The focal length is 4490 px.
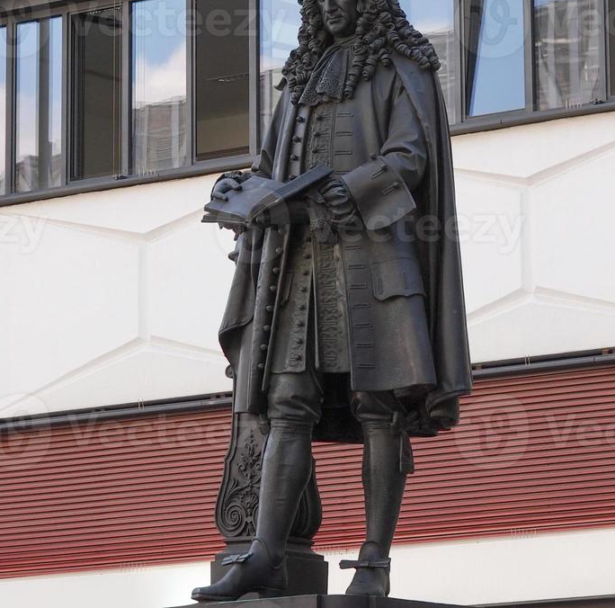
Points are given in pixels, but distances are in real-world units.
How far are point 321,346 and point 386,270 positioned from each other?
39 centimetres

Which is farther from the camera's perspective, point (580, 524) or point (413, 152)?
point (580, 524)

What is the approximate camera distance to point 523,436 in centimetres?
3266

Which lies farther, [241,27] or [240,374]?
[241,27]

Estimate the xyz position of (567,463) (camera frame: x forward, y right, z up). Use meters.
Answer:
(32.25, 1.87, -1.15)

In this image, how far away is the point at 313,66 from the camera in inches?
723

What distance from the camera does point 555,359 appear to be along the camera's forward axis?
32776 mm

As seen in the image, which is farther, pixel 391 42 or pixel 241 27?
pixel 241 27

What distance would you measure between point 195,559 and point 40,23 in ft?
20.1

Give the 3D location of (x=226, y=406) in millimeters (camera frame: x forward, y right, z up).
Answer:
(35360, -641, -803)

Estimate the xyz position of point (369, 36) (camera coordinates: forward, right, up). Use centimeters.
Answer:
(1810, 25, 108)

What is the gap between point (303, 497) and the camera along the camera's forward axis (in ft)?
57.8

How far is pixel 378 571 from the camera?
16870 mm

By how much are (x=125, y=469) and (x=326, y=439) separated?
60.5 ft

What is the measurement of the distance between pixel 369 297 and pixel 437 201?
0.73 m

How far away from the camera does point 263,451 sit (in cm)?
1762

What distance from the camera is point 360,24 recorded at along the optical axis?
59.5ft

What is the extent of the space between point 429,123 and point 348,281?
2.88ft

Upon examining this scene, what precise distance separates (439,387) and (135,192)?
2002cm

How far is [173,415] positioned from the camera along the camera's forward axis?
3599 centimetres

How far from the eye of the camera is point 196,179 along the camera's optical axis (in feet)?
120
